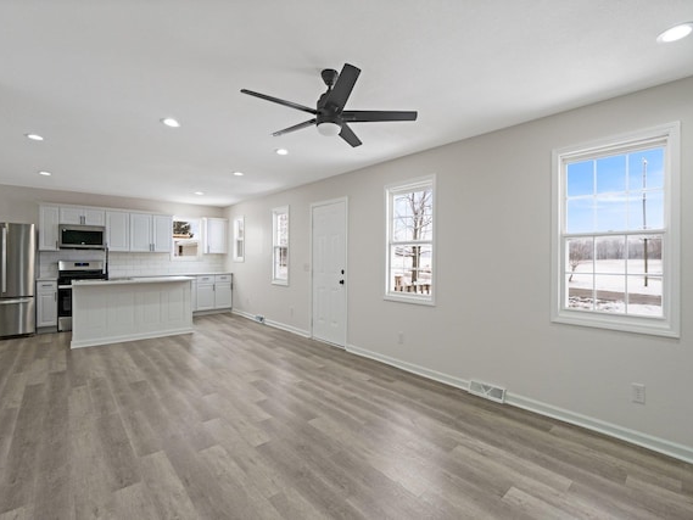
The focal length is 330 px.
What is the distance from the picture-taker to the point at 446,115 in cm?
295

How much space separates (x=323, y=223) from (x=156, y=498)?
4079mm

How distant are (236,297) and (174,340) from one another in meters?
2.52

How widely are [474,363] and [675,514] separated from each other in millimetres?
1711

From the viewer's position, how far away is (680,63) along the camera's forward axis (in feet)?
7.12

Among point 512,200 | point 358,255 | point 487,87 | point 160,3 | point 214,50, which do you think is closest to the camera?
point 160,3

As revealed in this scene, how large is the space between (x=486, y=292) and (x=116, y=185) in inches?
248

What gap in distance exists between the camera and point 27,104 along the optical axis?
275cm

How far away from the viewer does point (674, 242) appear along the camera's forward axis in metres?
2.37

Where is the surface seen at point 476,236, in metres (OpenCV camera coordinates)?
(1.34, -0.24, 3.44)

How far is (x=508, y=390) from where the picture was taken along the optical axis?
318 centimetres

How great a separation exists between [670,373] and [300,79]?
3.36m

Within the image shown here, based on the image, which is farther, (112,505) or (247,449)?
(247,449)

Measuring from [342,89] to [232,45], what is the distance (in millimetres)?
722

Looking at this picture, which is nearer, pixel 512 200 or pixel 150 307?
pixel 512 200

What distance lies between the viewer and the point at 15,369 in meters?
3.87

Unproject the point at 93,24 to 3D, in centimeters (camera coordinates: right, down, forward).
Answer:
(-140, -130, 184)

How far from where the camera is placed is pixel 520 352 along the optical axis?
3.11 metres

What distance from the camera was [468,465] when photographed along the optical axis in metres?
2.20

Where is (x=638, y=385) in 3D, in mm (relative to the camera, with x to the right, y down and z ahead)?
(2177, 935, 2496)

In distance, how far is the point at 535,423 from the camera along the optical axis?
9.16 feet

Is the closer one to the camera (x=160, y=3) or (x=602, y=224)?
(x=160, y=3)

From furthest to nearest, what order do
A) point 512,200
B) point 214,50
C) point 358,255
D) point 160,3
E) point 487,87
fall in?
1. point 358,255
2. point 512,200
3. point 487,87
4. point 214,50
5. point 160,3
